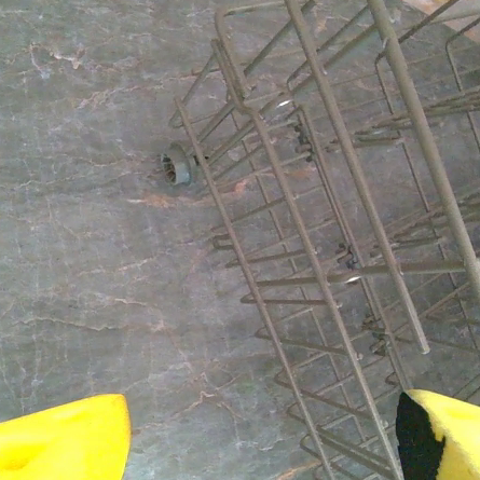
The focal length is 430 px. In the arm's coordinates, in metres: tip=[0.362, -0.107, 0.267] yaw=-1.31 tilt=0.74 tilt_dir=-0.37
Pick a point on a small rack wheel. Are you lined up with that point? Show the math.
Small rack wheel: at (177, 168)
Going straight down, the gripper lands at: (107, 344)
Gap right in the picture ≈ 0.042 m
Gap up in the picture ≈ 0.132 m
Picture right, in the arm's axes = (cos(yaw), sin(yaw)) = (cos(-1.31), sin(-1.31)) = (0.258, -0.966)
Picture up, in the arm's axes = (-sin(yaw), cos(yaw)) = (0.966, 0.258)
Move = gap right * picture right + gap up * picture up = 0.042 * (0.258, -0.966) + 0.132 * (0.966, 0.258) = (0.138, -0.007) m
New position = tip + move = (0.362, -0.107) + (0.138, -0.007) = (0.500, -0.114) m
Length of the move = sqrt(0.138^2 + (-0.007)^2) = 0.138 m
Lined up (within 0.02 m)? 0.138 >= 0.02, so no
